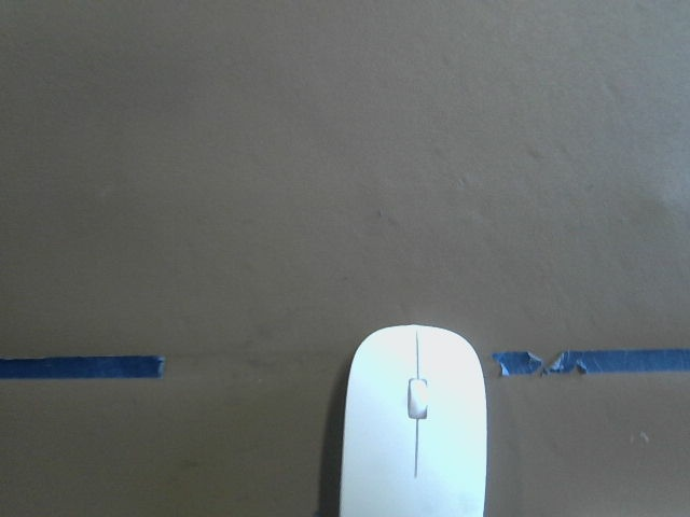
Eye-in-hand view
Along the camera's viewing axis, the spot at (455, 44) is 21.4 cm out.
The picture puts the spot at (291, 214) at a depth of 21.6 cm.
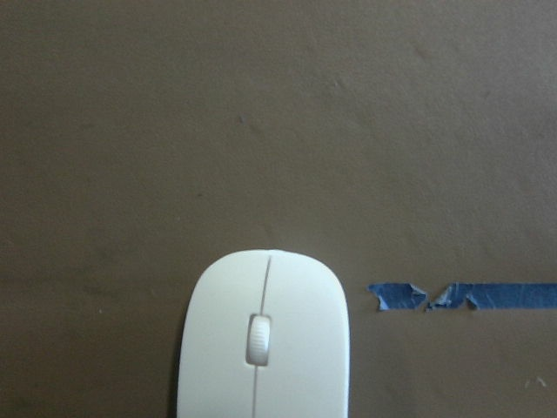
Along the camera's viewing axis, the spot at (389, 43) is 14.8 cm out.
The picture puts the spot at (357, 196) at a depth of 15.1 cm.
